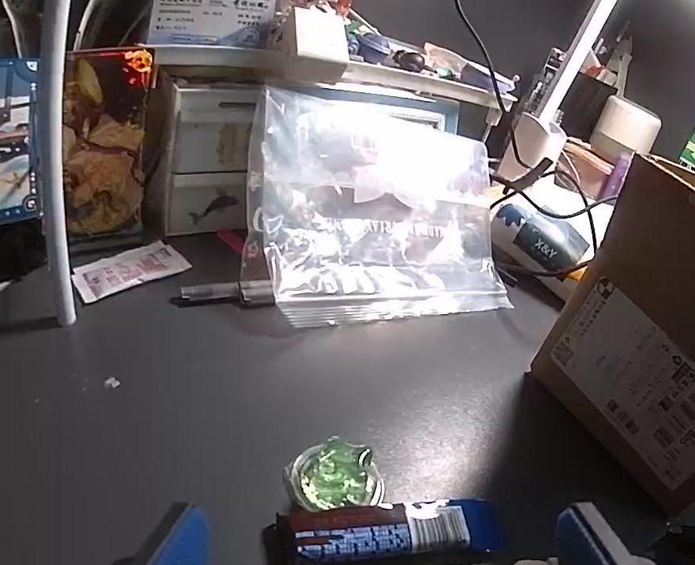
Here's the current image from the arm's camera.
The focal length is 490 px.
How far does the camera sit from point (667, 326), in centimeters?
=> 24.2 cm
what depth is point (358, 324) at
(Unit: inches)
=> 13.6 in
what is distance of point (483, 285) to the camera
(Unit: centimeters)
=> 41.4 cm
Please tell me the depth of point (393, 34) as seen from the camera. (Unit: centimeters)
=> 54.6 cm
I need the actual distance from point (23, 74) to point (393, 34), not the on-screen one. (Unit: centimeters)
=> 42.7 cm
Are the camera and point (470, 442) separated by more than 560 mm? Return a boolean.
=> false
